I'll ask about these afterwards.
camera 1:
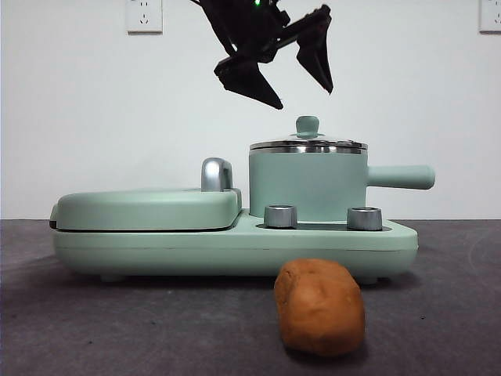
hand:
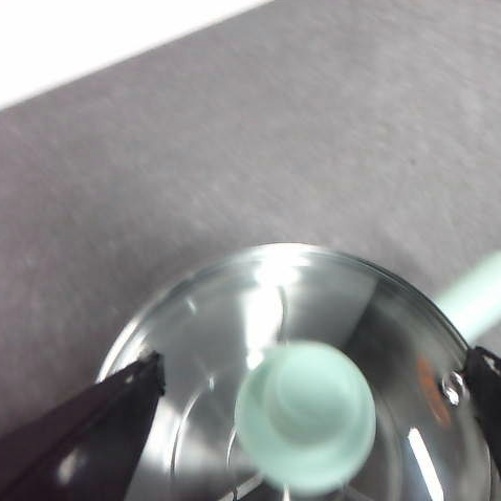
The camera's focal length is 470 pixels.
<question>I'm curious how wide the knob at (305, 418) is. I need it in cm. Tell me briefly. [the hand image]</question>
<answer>For the knob at (305, 418), the width is 4.8 centimeters.</answer>
